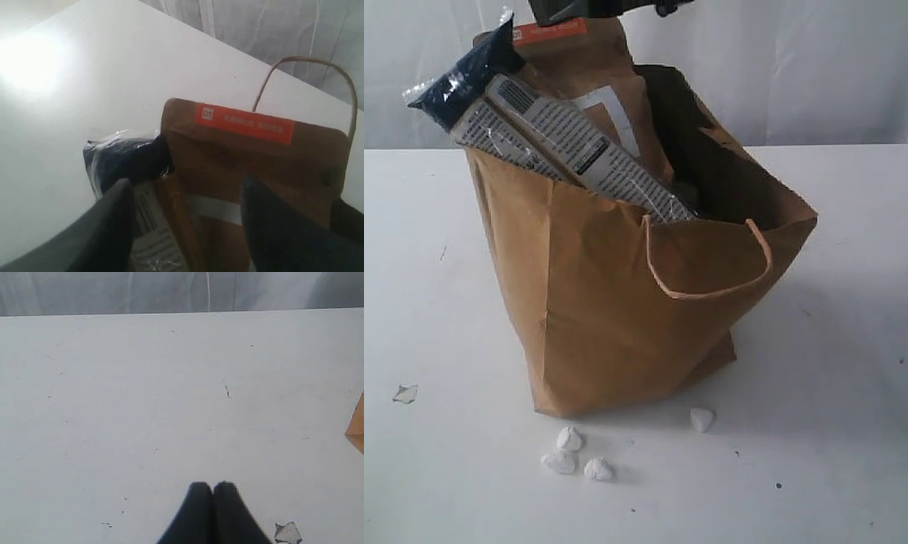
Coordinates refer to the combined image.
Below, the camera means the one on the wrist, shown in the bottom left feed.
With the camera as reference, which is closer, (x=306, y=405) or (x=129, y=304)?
(x=306, y=405)

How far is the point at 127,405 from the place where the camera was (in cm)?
47.3

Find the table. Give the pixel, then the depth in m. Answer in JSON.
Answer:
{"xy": [108, 388], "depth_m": 0.506}

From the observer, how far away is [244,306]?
2.494 ft

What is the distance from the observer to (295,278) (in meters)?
0.728

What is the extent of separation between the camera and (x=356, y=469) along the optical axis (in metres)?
0.375

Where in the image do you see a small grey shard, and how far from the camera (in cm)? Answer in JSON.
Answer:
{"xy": [287, 534], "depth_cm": 31.6}

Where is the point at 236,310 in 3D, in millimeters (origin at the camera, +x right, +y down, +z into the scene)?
(104, -183, 767)

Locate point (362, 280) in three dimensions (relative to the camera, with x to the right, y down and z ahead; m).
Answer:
(0.326, -0.231, 0.729)

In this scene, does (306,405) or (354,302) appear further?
(354,302)

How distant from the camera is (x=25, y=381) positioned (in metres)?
0.524

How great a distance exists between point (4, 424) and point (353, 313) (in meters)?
0.582

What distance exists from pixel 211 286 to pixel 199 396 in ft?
1.078

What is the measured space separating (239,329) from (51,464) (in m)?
0.381

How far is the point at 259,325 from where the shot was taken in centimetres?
66.6

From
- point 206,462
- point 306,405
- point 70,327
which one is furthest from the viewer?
point 70,327

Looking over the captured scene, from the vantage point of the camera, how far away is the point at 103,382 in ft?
1.705

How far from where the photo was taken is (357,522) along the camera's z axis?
0.324 meters

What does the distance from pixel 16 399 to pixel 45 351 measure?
0.129 meters
